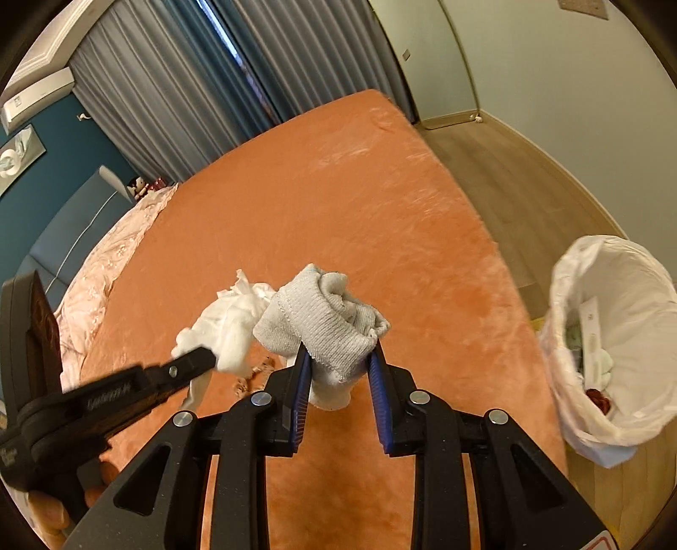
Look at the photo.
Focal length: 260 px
Between pixel (x=489, y=268) and pixel (x=460, y=369), the one lying at greater depth is pixel (x=489, y=268).
Between pixel (x=329, y=291) and pixel (x=213, y=166), the one lying at greater depth is pixel (x=213, y=166).
Between pixel (x=518, y=380) and pixel (x=434, y=402), the one lying at greater depth is pixel (x=518, y=380).
Pixel (x=471, y=122) lies at roughly 58.5 inches from the camera.
Measured point to point, pixel (x=489, y=268) and pixel (x=471, y=122) are 72.4 inches apart.
